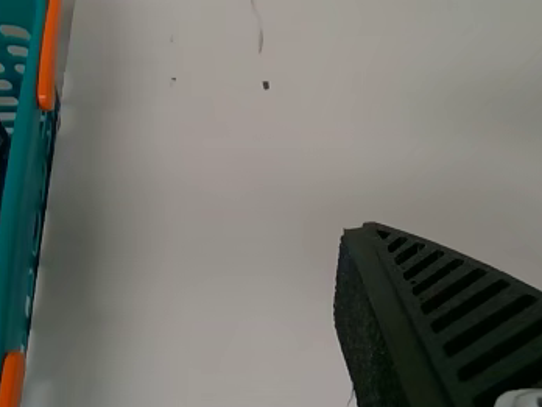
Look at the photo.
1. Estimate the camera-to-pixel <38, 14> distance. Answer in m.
0.321 m
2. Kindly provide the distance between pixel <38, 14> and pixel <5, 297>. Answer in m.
0.164 m
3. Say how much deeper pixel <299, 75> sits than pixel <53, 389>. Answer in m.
0.092 m
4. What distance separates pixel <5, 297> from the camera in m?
0.245 m
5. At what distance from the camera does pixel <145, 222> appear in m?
0.338 m
